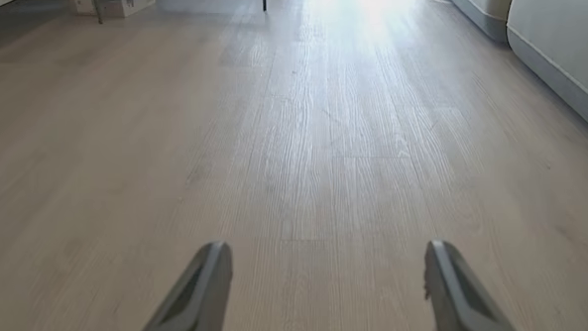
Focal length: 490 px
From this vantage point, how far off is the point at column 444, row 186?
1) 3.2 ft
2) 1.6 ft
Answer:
1
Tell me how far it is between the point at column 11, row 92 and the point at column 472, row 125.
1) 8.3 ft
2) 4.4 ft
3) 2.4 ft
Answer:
2
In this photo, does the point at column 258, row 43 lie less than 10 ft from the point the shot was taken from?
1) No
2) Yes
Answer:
2
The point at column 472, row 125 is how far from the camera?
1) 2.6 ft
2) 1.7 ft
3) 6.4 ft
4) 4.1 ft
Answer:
4
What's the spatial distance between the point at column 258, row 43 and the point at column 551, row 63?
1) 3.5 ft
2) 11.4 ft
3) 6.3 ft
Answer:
1
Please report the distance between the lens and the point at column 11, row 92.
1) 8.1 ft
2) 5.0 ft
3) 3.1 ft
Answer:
2
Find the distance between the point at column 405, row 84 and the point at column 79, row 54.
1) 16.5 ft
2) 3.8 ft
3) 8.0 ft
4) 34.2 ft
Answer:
2
